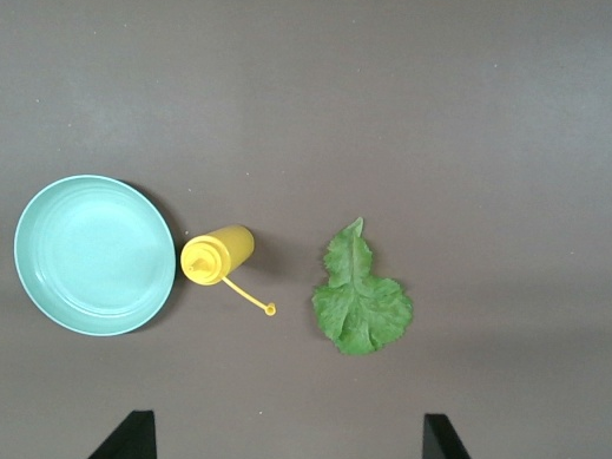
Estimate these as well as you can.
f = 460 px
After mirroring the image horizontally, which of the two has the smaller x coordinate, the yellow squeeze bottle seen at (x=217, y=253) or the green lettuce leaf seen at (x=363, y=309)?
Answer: the green lettuce leaf
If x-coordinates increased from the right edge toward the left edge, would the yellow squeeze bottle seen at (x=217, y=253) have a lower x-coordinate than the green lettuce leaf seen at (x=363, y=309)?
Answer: no
